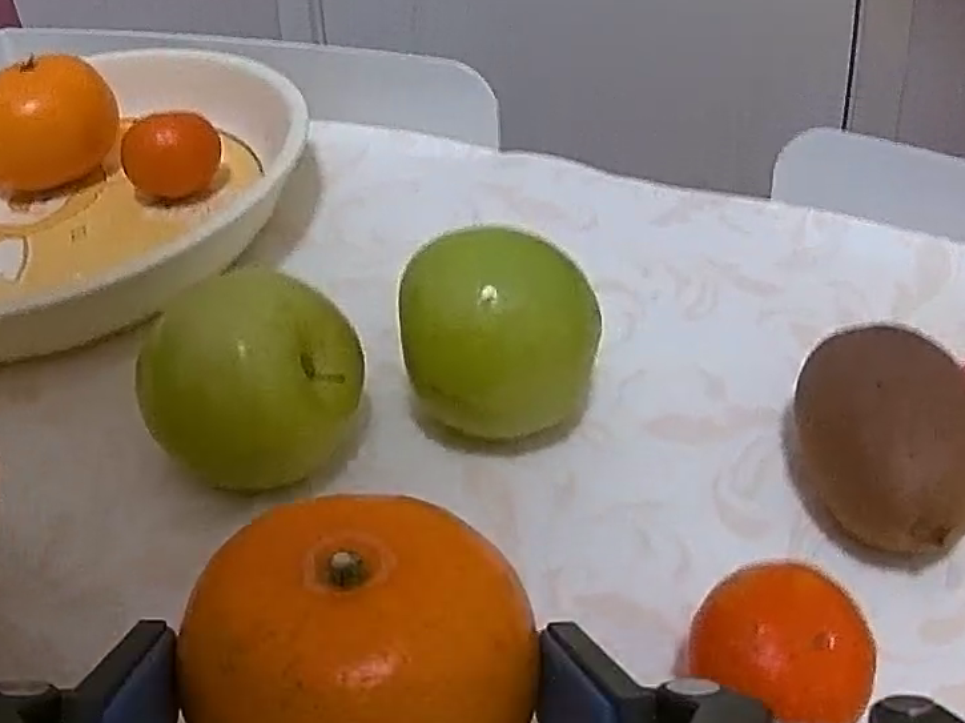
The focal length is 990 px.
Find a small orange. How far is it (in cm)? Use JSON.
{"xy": [354, 659], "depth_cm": 12.1}
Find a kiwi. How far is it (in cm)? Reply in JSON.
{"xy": [895, 456], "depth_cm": 19.7}
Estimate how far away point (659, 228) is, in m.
0.32
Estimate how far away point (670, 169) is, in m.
1.28
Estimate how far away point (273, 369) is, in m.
0.23
